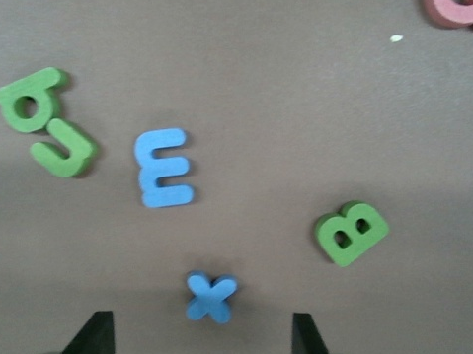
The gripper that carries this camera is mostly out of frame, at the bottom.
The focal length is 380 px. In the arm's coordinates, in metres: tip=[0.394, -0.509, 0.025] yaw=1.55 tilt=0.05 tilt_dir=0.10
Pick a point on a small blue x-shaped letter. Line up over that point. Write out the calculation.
Small blue x-shaped letter: pixel (208, 301)
Where the gripper would land: (205, 312)
Gap right in the picture: about 0.002 m
Gap up in the picture: about 0.006 m
Picture right, in the arm's axes = (cos(yaw), sin(yaw)) = (cos(1.55), sin(1.55)) = (0.021, 1.000)
Picture up, in the arm's axes = (-sin(yaw), cos(yaw)) = (-1.000, 0.021)
Move = gap right * picture right + gap up * picture up = 0.002 * (0.021, 1.000) + 0.006 * (-1.000, 0.021) = (-0.006, 0.002) m
New position = tip + move = (0.394, -0.509) + (-0.006, 0.002) = (0.388, -0.507) m
Distance to move = sqrt((-0.006)^2 + 0.002^2) = 0.006 m
Already lined up (within 0.02 m)? 0.006 < 0.02, so yes
